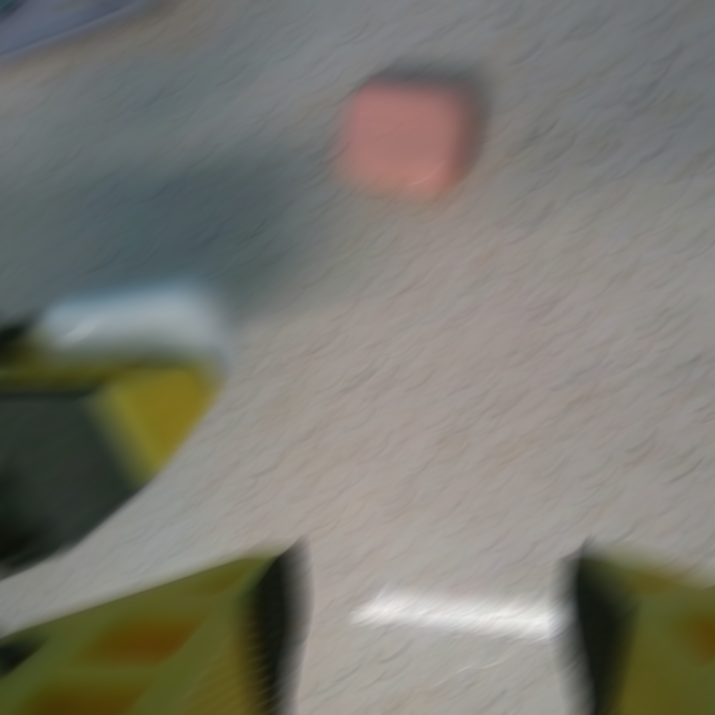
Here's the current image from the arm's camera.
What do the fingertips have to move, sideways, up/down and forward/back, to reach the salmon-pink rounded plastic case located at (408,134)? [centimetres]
About 0.8 cm to the left, 5.1 cm up and 18.9 cm forward.
